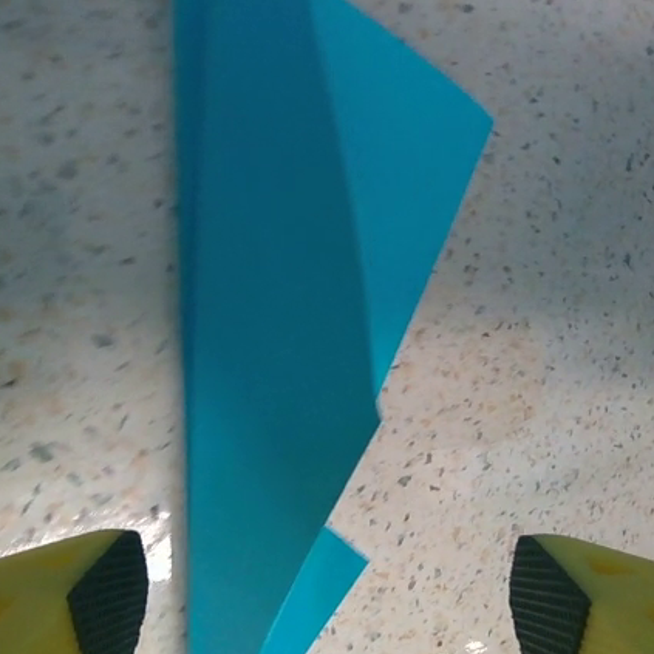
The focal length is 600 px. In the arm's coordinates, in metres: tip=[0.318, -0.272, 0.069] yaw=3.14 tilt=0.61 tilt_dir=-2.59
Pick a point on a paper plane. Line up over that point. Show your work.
Paper plane: at (272, 280)
Going straight down, the gripper lands at: (219, 463)
Gap right in the image ≈ 0.016 m
Gap up in the image ≈ 0.040 m
Image right, in the arm's axes = (cos(yaw), sin(yaw)) = (cos(3.14), sin(3.14)) = (-1.000, 0.002)
Image up, in the arm's axes = (-sin(yaw), cos(yaw)) = (-0.002, -1.000)
Move = gap right × image right + gap up × image up = 0.016 × (-1.000, 0.002) + 0.040 × (-0.002, -1.000) = (-0.016, -0.040) m
Target = tip + move = (0.318, -0.272) + (-0.016, -0.040) = (0.302, -0.312) m
Length of the move = √((-0.016)² + (-0.040)²) = 0.043 m
Lined up before moving (within 0.02 m)? 0.043 ≥ 0.02, so no
